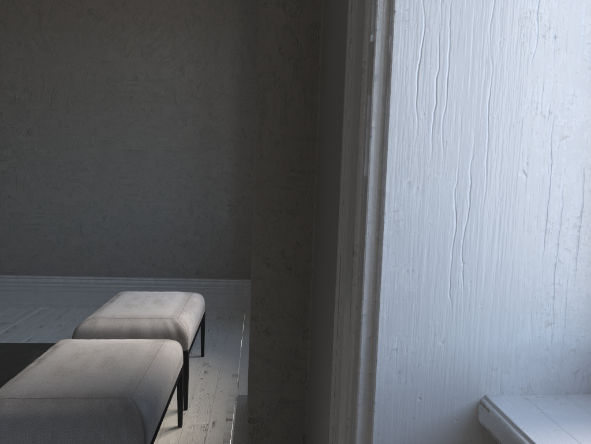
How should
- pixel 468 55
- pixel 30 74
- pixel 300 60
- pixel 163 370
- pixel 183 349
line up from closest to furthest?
pixel 468 55
pixel 300 60
pixel 163 370
pixel 183 349
pixel 30 74

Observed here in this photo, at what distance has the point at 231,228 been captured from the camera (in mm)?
4637

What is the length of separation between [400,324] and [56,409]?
1.41m

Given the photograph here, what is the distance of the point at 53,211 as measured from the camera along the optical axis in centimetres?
445

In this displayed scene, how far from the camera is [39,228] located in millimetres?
4454

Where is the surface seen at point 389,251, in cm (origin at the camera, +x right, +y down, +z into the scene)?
(10, 4, 74)

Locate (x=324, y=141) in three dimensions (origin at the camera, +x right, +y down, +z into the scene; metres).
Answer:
(0.02, -0.23, 1.46)

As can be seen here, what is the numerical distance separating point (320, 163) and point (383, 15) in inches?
33.2

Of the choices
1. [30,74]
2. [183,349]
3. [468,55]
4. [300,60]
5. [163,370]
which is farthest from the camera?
[30,74]

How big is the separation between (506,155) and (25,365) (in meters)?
2.47

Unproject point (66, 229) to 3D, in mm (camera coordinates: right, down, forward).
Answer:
(-2204, 68, 4479)

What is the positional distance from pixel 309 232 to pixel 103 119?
136 inches

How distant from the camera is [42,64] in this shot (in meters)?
4.34

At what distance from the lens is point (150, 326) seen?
2637 millimetres

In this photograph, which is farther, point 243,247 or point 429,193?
point 243,247

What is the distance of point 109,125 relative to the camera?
445cm

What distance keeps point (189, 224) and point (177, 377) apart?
2462 mm

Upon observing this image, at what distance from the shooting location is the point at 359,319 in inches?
30.5

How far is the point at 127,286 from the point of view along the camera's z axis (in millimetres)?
4545

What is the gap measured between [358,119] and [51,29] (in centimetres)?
446

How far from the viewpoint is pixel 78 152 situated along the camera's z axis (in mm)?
4437

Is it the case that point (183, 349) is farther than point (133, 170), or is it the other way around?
point (133, 170)

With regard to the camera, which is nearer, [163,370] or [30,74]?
[163,370]
